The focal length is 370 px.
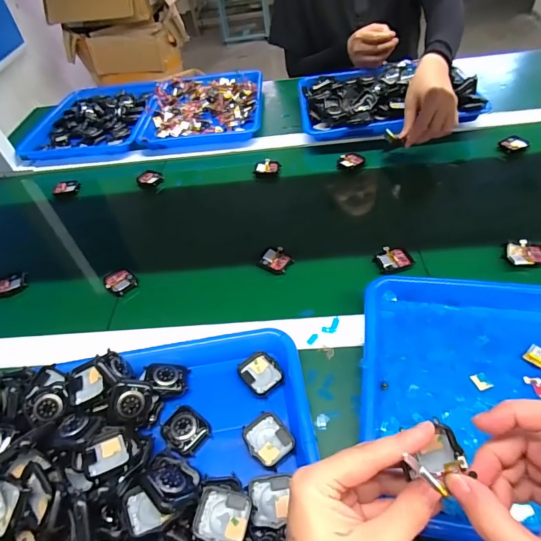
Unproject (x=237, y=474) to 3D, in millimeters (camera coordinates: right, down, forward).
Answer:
(-29, 182, 333)

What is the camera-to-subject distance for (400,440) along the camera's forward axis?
227 millimetres

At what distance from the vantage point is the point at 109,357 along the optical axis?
38.2cm

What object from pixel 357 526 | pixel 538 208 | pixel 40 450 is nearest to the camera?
pixel 357 526

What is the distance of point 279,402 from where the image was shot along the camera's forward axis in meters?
0.377

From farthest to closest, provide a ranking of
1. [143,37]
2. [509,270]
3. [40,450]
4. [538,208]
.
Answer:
1. [143,37]
2. [538,208]
3. [509,270]
4. [40,450]

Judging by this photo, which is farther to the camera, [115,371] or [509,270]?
[509,270]

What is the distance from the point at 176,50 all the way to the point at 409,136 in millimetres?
1565

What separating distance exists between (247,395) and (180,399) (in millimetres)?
70

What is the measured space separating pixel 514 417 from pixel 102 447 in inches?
12.54

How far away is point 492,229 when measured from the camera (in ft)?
4.650

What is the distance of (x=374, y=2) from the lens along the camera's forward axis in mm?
845

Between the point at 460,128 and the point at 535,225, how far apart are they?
826 mm

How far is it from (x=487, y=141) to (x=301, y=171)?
0.346 m

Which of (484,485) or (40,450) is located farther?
(40,450)

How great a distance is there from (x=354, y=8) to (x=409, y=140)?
0.463 m

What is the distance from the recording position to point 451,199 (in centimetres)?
147.6

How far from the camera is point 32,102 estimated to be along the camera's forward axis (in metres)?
1.731

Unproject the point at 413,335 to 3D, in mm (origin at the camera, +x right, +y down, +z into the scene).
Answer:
(156, 71, 410)

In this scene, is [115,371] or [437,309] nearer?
[115,371]

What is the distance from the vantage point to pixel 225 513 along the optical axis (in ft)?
1.005

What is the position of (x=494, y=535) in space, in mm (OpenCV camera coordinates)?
(120, 142, 200)

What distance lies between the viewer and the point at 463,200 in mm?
1452
